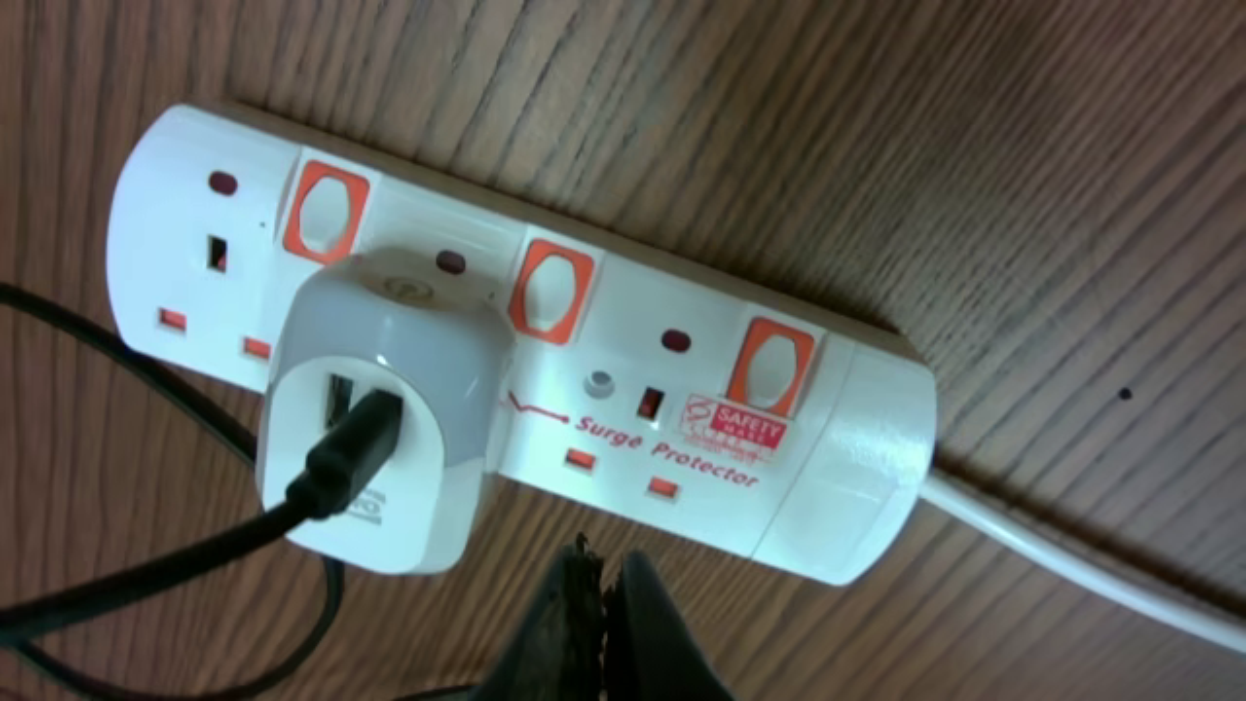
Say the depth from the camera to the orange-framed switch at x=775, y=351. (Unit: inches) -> 5.7 inches, roughly.
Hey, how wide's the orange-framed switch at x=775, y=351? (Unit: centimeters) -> I'd put it at 1.6 centimeters.
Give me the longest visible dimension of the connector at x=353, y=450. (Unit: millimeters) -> Around 25 millimeters long.
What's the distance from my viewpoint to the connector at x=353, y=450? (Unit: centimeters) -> Roughly 10.5 centimeters from the viewpoint.
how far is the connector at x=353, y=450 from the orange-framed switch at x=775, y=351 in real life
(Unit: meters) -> Somewhere around 0.092 meters.
